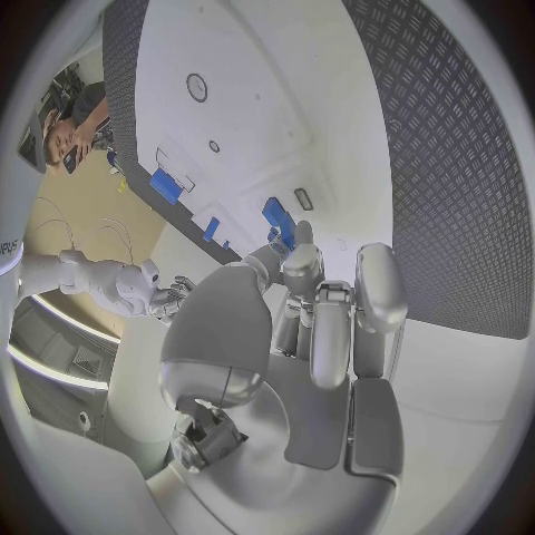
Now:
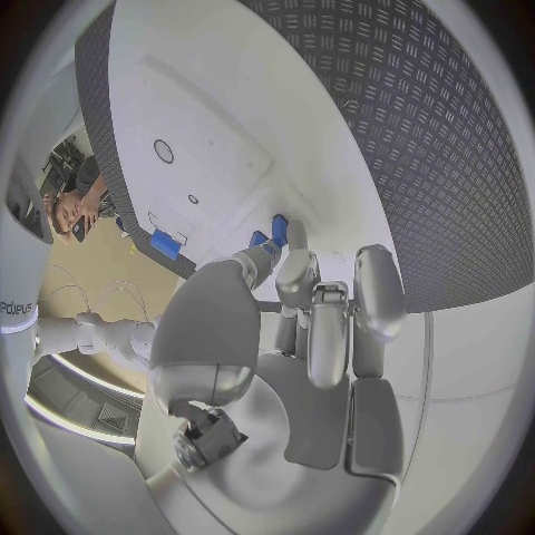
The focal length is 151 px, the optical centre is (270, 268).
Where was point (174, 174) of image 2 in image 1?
[201, 115]
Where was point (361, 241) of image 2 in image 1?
[367, 236]
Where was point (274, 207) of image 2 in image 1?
[299, 181]
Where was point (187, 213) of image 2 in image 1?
[202, 160]
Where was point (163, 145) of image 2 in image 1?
[198, 81]
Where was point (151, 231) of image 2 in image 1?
[151, 170]
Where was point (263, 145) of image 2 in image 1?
[308, 121]
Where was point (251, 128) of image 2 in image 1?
[302, 101]
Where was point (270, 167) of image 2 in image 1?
[308, 143]
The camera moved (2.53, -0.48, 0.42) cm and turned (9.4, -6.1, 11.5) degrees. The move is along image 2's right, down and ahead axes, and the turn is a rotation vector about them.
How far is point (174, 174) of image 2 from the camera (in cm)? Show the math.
In image 1: (201, 115)
Lens distortion: too large to triangulate
Estimated depth ~ 12.3 cm
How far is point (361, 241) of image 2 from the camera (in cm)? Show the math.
In image 1: (367, 236)
Lens distortion: too large to triangulate
Estimated depth ~ 13.4 cm
